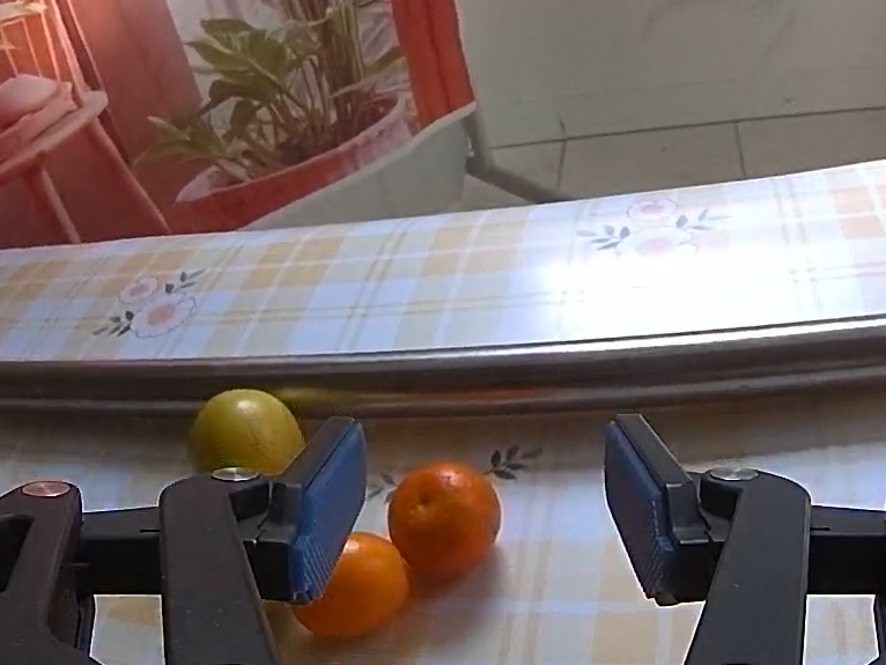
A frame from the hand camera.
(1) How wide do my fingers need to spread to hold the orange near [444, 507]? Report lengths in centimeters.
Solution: My estimate is 4 centimeters.
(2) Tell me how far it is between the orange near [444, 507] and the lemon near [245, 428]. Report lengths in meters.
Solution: 0.09 meters or so.
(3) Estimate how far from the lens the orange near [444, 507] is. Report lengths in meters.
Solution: It's about 0.27 meters away.
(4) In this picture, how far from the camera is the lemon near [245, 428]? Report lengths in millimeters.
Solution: Depth: 312 millimeters.
